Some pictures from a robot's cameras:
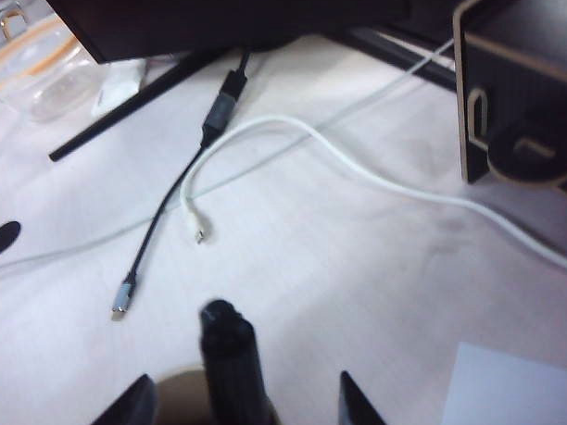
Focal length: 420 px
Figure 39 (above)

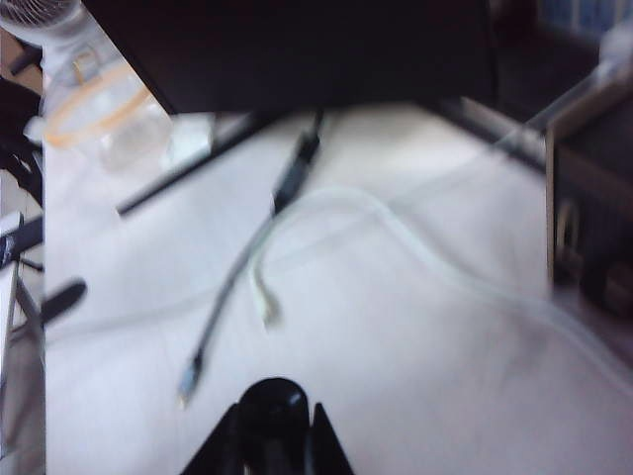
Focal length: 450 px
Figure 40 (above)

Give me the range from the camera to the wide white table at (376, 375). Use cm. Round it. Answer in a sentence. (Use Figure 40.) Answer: From the lens, the wide white table at (376, 375) is about 28 centimeters away.
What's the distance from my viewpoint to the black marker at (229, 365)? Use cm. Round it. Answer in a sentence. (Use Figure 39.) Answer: The black marker at (229, 365) has a depth from the camera of 11 centimeters.
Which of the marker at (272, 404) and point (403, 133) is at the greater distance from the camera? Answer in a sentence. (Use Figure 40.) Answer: Looking at the marker at (272, 404) and point (403, 133), the one further back is point (403, 133).
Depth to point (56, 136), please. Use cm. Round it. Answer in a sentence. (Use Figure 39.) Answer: The depth of point (56, 136) is 52 centimeters.
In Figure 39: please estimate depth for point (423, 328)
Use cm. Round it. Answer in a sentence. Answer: The photo places point (423, 328) at a depth of 22 centimeters.
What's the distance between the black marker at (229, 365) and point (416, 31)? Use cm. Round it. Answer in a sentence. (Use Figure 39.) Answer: Measured point to point, the black marker at (229, 365) and point (416, 31) are 36 centimeters apart.
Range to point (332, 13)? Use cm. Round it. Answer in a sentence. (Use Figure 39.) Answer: The camera is separated from point (332, 13) by 34 centimeters.
